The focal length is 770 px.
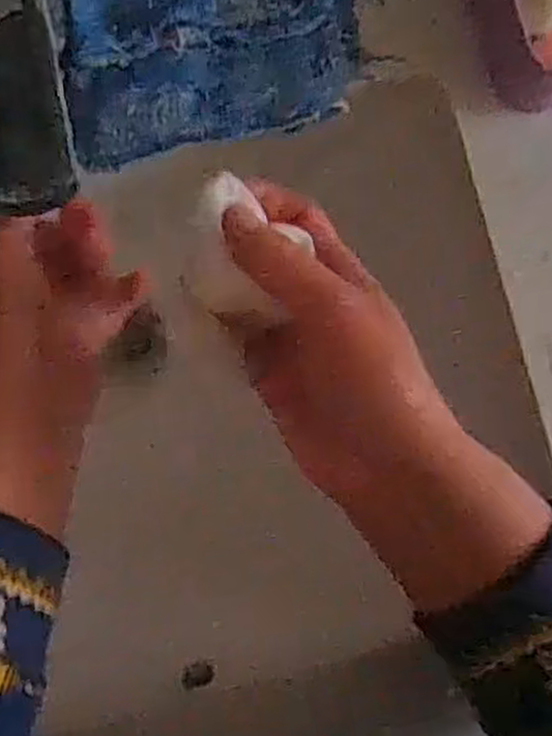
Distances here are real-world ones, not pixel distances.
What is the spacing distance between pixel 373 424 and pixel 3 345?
15.9 cm

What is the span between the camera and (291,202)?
0.330m

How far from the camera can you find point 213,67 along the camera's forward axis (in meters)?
0.415

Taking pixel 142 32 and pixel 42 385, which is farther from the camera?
pixel 142 32

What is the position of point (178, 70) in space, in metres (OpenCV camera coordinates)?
(-0.053, -0.159, 0.411)

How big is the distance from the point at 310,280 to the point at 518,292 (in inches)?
7.08

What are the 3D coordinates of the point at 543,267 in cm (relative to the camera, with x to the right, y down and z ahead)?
(14.4, -5.4, 42.5)

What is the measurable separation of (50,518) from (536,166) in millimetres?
313

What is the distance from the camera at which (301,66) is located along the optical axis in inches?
16.57

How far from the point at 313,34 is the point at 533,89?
0.123m

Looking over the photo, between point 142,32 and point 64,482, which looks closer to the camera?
point 64,482

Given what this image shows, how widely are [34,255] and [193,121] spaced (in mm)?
131

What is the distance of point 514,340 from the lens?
1.392 feet

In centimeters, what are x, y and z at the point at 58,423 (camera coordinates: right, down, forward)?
(-9.6, 2.5, 33.3)

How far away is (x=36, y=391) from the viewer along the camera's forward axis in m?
0.327

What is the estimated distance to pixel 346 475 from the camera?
305 millimetres

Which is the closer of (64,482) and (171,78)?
(64,482)

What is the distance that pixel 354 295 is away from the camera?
0.287 meters

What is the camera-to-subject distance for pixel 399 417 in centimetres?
28.9

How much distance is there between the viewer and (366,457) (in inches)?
11.77

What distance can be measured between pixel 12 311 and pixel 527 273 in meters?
0.269
